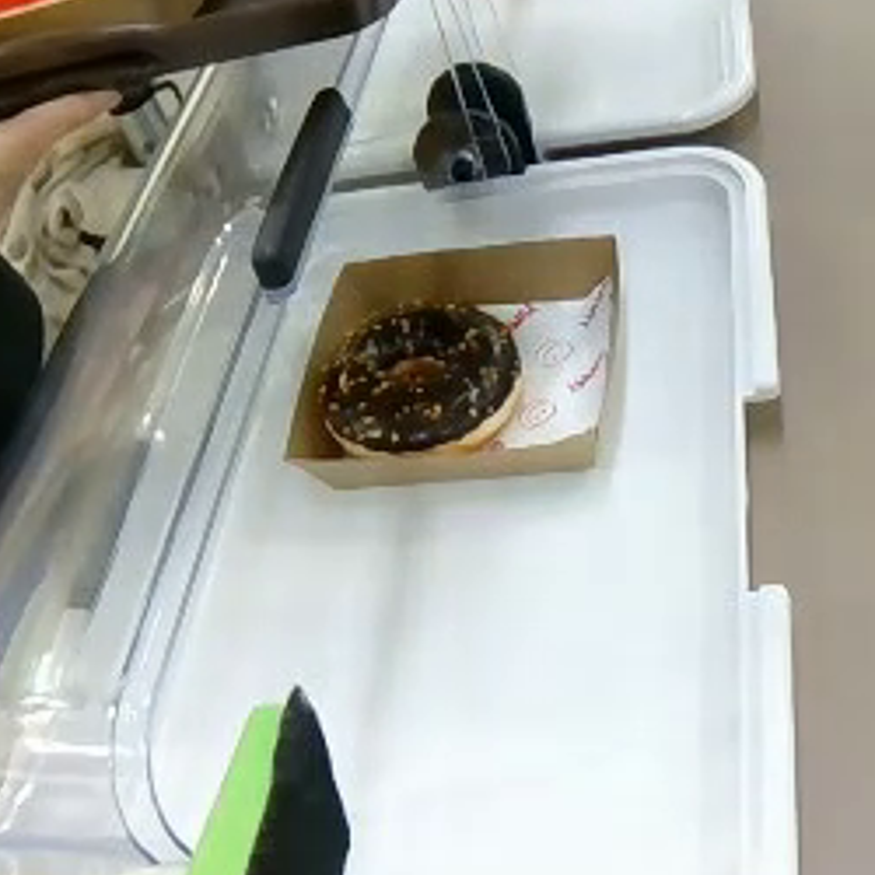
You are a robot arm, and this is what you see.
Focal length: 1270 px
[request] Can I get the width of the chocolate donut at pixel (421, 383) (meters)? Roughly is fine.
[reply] about 0.09 meters
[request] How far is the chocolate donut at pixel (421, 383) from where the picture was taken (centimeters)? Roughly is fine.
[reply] about 57 centimeters
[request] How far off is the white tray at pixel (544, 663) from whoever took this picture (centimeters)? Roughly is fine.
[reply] about 48 centimeters
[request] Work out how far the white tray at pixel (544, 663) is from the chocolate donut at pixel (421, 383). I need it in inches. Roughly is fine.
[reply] about 6 inches
